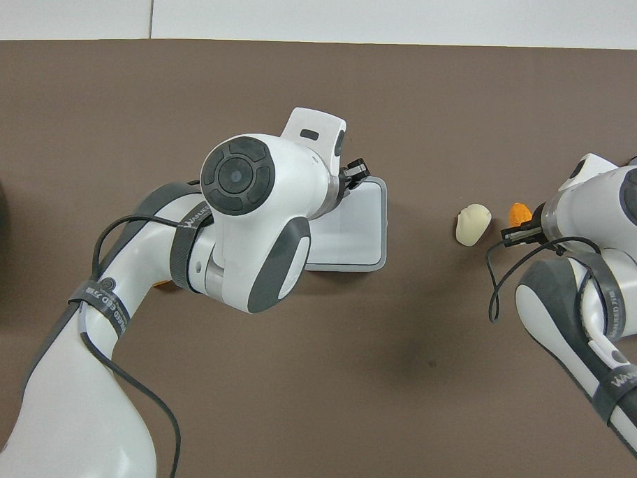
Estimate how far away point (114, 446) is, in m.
0.342
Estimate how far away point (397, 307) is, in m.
0.858
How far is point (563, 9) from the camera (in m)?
0.947
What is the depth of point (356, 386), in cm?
84.8
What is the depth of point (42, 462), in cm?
32.2
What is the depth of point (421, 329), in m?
0.858
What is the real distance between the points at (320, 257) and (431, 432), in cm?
37.3
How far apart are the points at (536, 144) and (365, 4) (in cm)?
42.9
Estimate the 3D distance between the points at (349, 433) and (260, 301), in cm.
46.4
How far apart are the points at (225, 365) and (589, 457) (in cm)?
65.3
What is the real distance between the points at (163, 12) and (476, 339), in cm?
86.2
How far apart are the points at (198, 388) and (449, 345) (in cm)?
45.0
